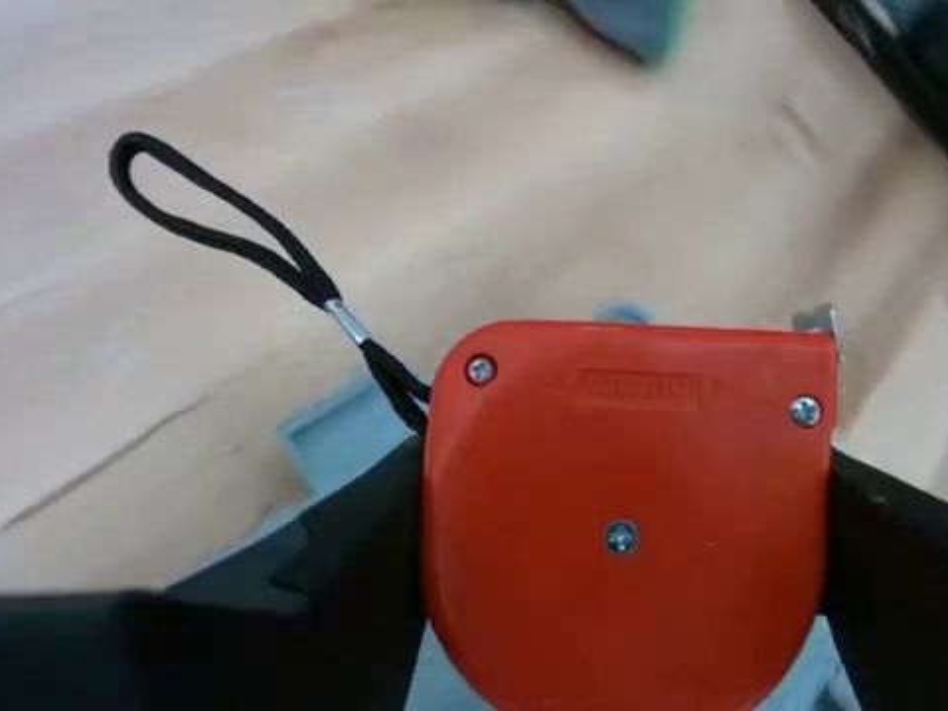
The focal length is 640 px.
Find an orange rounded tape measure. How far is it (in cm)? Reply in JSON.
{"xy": [625, 494], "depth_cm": 8.6}
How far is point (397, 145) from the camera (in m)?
0.235
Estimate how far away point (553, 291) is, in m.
0.242
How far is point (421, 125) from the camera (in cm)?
24.2
